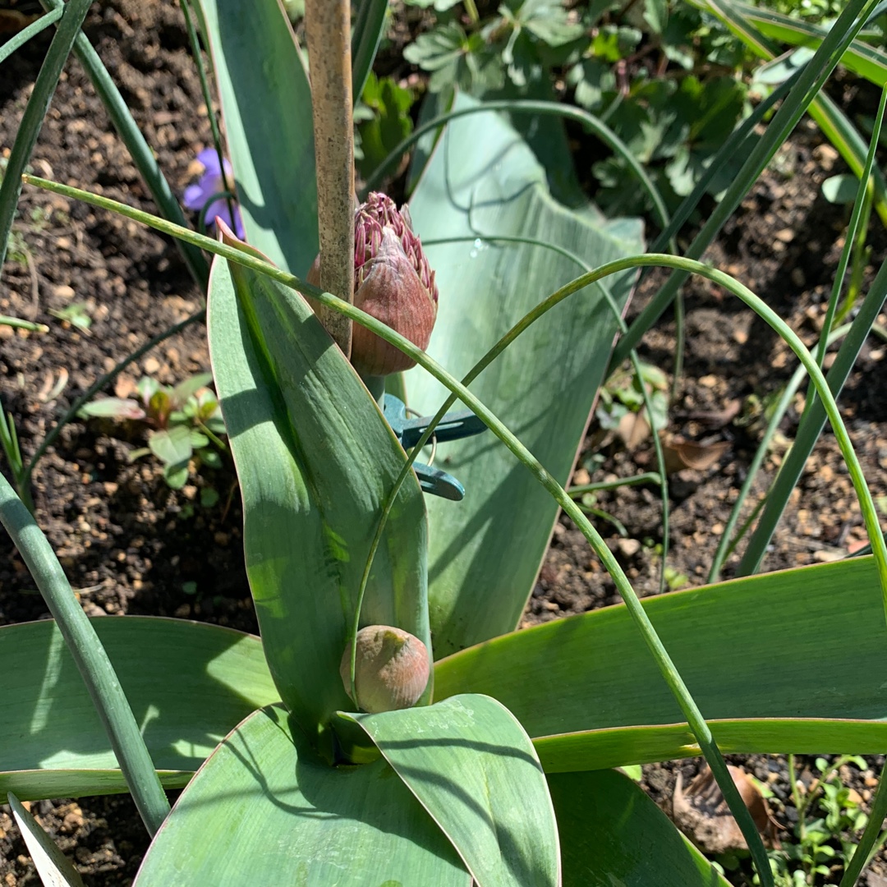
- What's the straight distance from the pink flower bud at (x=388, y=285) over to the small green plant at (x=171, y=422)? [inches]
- Around 9.6 inches.
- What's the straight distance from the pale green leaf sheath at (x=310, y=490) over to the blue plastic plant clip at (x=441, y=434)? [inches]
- Around 2.9 inches.
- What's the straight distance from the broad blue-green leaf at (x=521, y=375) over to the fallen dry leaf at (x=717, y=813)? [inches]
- Around 10.3 inches.
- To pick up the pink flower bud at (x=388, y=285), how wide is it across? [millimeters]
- Around 53 millimeters.
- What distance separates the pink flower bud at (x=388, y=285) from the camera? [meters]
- Around 0.493 meters.
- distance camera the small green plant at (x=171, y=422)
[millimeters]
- Around 688 millimeters.
